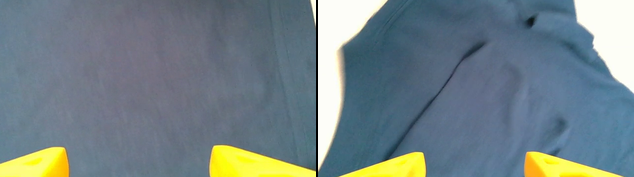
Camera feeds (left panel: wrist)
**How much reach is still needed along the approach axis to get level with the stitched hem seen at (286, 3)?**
93 mm

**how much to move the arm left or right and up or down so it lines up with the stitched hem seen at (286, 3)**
right: 93 mm, then up: 35 mm

